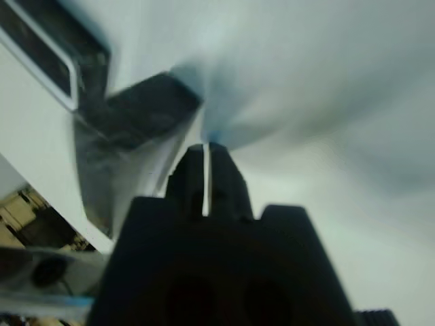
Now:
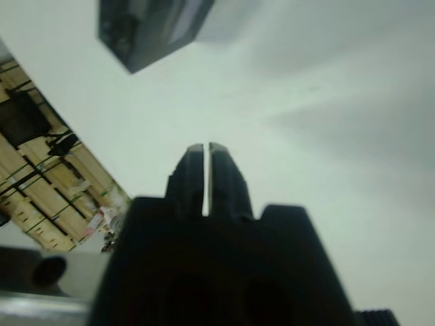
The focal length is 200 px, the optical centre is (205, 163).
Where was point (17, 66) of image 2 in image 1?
hidden
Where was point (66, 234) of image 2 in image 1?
out of view
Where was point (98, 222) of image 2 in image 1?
out of view
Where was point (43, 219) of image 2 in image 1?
out of view
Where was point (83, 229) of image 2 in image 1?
out of view
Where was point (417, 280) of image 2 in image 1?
out of view
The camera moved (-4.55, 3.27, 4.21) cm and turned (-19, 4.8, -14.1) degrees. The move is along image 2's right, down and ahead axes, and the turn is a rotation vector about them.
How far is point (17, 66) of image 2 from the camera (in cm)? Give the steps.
Same point in image 1: hidden, so can't triangulate
Estimated depth ≈ 213.6 cm
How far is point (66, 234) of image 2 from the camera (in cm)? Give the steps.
Same point in image 1: out of view, so can't triangulate
Estimated depth ≈ 256.8 cm
